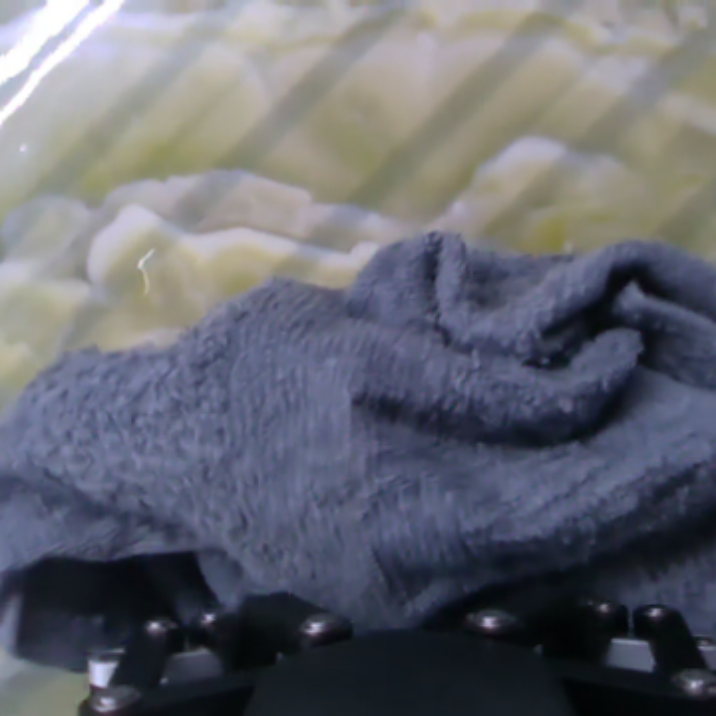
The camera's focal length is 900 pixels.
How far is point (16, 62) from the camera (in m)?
0.316
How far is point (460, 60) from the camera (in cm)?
30.1
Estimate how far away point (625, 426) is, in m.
0.234
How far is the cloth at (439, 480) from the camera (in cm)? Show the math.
True size ≈ 10.1 cm
Edge pixels: (430, 613), (457, 238)
Size in pixels = √((457 - 430)² + (613 - 238)²) = 376 px
Distance from the camera = focal length × true size / size in pixels = 900 × 10.1 / 376 = 24.2 cm
